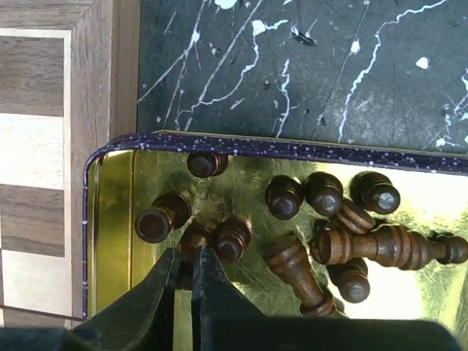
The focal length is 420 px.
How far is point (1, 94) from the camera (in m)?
0.172
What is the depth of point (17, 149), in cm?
17.6
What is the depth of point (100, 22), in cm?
15.9
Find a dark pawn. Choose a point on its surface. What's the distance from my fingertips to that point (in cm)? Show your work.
Where the fingertips would meet: at (187, 257), depth ≈ 14.9 cm
Dark pawn: at (284, 191), depth ≈ 15.5 cm
Ahead = object depth − fingertip depth = 15.5 − 14.9 = 0.6 cm
Right of the fingertips ≈ 3.6 cm
Down from the fingertips ≈ -2.4 cm
Total distance = √(ahead² + right² + down²) = √(0.6² + 3.6² + (-2.4)²) = 4.4 cm
